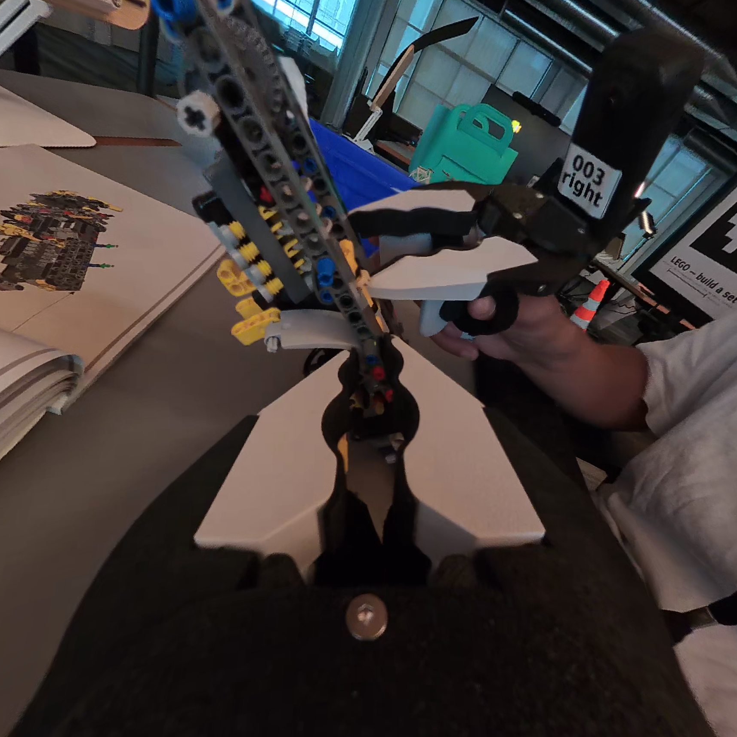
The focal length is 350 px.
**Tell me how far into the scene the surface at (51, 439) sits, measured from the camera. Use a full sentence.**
The surface at (51, 439) lies at roughly 0.159 m from the camera.

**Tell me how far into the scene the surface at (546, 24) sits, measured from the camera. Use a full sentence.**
The surface at (546, 24) lies at roughly 5.048 m from the camera.

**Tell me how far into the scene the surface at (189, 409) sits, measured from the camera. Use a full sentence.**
The surface at (189, 409) lies at roughly 0.201 m from the camera.

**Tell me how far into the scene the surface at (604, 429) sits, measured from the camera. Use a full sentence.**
The surface at (604, 429) lies at roughly 0.416 m from the camera.

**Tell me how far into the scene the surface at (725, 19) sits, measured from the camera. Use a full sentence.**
The surface at (725, 19) lies at roughly 3.614 m from the camera.

